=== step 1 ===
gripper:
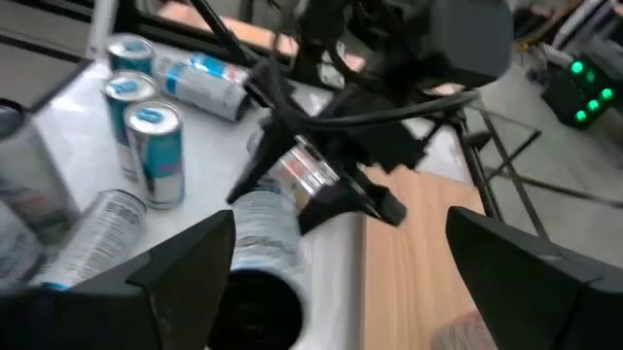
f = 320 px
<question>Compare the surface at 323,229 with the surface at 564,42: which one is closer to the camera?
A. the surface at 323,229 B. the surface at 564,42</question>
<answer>A</answer>
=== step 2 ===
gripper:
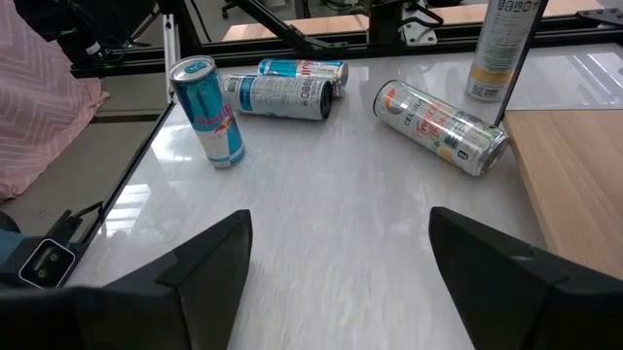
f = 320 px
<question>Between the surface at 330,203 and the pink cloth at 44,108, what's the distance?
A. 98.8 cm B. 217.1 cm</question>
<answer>B</answer>
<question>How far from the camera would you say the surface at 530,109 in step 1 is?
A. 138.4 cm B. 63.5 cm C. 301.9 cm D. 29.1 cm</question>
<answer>C</answer>
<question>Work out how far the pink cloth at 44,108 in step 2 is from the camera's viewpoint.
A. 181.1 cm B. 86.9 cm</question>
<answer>A</answer>
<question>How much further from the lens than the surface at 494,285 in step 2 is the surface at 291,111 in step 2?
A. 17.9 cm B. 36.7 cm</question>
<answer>B</answer>
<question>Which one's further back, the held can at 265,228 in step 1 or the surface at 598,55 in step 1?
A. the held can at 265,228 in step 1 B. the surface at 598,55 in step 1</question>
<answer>B</answer>
